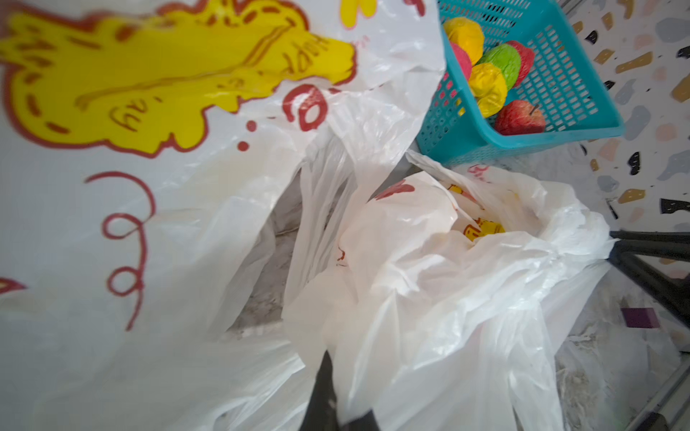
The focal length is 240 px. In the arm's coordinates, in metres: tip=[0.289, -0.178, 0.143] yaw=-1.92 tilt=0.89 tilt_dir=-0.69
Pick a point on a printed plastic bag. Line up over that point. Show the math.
Printed plastic bag: pixel (212, 137)
Where the gripper would land: (284, 337)
Offset right in the image: about -0.059 m
Offset up in the image: about 0.080 m
Image right, in the arm's axes = (cos(yaw), sin(yaw)) = (cos(-1.92), sin(-1.92)) = (-0.342, -0.940)
Image up, in the arm's axes = (-sin(yaw), cos(yaw)) = (0.940, -0.342)
Move = offset right * image right + offset up * image up = -0.059 * (-0.342, -0.940) + 0.080 * (0.940, -0.342) = (0.095, 0.028) m
Target = tip + move = (0.289, -0.178) + (0.095, 0.028) = (0.384, -0.150) m
Distance to move = sqrt(0.095^2 + 0.028^2) = 0.099 m
Lined up before the move (within 0.02 m)? 0.099 >= 0.02, so no
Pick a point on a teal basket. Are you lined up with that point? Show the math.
Teal basket: pixel (458, 138)
Where the gripper would land: (284, 337)
Offset right in the image: about 0.160 m
Offset up in the image: about 0.186 m
Image right, in the arm's axes = (cos(yaw), sin(yaw)) = (cos(-1.92), sin(-1.92)) = (-0.342, -0.940)
Image up, in the arm's axes = (-sin(yaw), cos(yaw)) = (0.940, -0.342)
Move = offset right * image right + offset up * image up = 0.160 * (-0.342, -0.940) + 0.186 * (0.940, -0.342) = (0.120, -0.214) m
Target = tip + move = (0.289, -0.178) + (0.120, -0.214) = (0.409, -0.392) m
Distance to move = sqrt(0.120^2 + (-0.214)^2) = 0.245 m
Lined up (within 0.02 m)? 0.245 >= 0.02, so no
